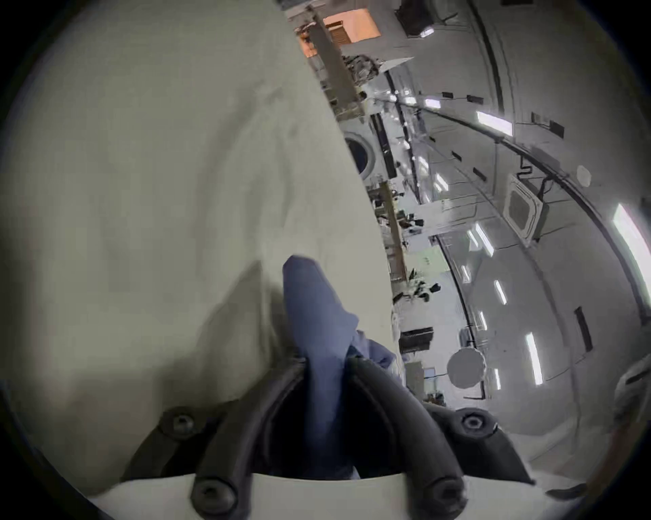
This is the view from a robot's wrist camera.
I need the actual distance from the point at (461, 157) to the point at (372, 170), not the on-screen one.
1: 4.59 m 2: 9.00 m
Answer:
2
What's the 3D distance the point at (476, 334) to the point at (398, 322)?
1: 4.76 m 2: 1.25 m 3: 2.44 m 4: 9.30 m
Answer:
4
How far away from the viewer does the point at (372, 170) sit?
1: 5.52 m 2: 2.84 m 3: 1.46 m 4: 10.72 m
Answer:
3
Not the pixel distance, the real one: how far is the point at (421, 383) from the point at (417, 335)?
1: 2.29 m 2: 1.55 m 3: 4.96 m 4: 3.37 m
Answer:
4
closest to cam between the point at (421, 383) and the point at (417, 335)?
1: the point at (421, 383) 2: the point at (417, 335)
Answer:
1
